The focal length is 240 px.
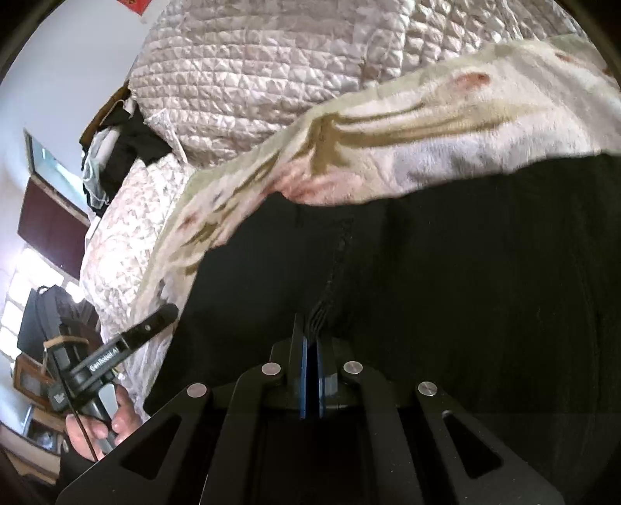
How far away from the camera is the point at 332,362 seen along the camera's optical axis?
0.272 ft

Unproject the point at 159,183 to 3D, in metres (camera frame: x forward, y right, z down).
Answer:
(0.472, -0.359, -0.184)

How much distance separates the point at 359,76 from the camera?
0.986ft

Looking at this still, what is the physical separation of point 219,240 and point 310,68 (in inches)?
12.87

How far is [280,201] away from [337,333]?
5.02 inches

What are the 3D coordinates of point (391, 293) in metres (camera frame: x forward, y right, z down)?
(0.111, 0.040, 0.016)

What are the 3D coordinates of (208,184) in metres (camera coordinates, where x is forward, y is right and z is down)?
(0.463, -0.215, -0.163)

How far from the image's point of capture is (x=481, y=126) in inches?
5.11

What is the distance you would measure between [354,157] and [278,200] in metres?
0.085

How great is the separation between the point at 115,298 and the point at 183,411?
49.1cm

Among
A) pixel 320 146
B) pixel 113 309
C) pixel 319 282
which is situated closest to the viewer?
pixel 319 282

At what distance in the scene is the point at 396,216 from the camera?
12.9cm

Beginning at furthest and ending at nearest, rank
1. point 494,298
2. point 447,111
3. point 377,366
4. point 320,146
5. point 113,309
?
1. point 113,309
2. point 320,146
3. point 447,111
4. point 377,366
5. point 494,298

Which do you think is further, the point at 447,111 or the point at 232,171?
the point at 232,171

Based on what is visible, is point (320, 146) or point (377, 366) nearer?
point (377, 366)

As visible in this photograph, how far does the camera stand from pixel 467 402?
0.067 meters

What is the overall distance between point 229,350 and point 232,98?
0.462 metres

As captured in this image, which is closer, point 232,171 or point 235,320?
point 235,320

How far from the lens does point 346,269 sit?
0.133 m

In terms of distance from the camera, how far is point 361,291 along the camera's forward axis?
12.2 centimetres

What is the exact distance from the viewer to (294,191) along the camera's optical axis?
23.0cm

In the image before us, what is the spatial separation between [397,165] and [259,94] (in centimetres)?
35.3

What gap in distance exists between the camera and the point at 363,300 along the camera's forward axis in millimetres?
119
